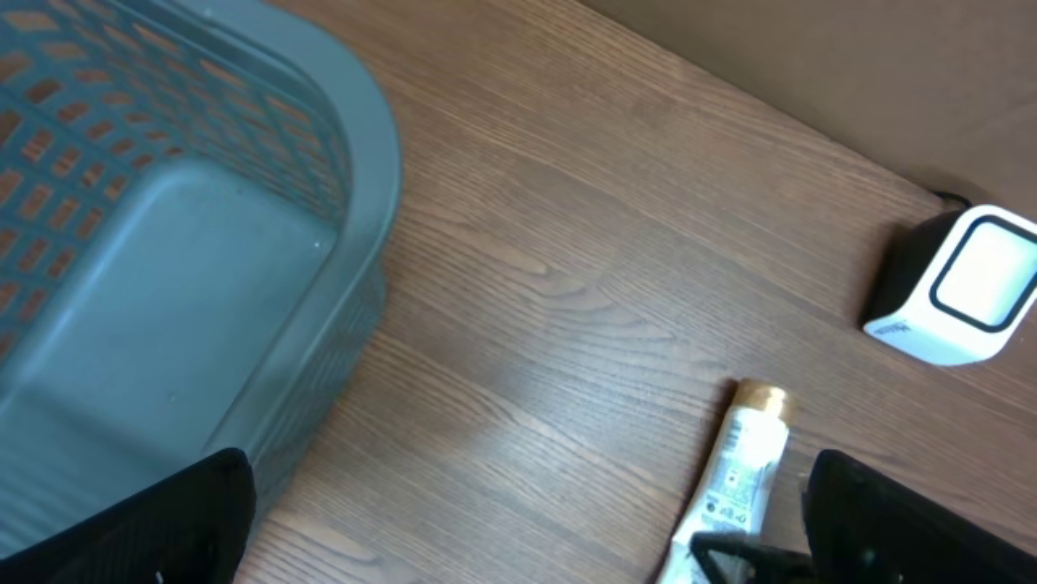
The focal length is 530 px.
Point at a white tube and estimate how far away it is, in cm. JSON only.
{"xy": [733, 493], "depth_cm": 42.3}
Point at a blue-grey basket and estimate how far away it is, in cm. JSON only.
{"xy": [232, 185], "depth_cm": 44.8}
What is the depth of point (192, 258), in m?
0.443
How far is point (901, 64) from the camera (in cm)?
41.7
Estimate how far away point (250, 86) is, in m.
0.241
